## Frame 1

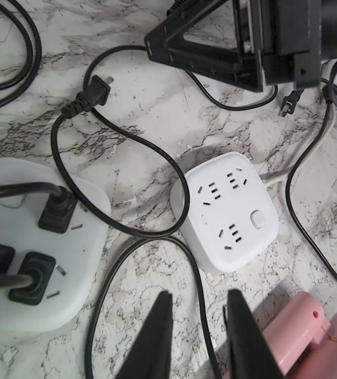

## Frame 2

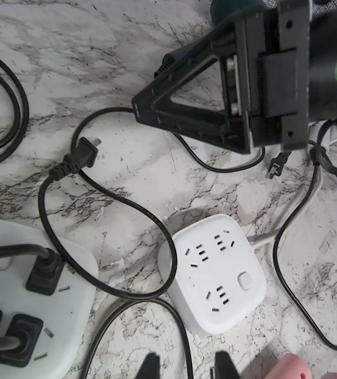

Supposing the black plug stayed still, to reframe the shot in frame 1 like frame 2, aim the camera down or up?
up

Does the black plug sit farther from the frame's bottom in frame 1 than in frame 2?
yes

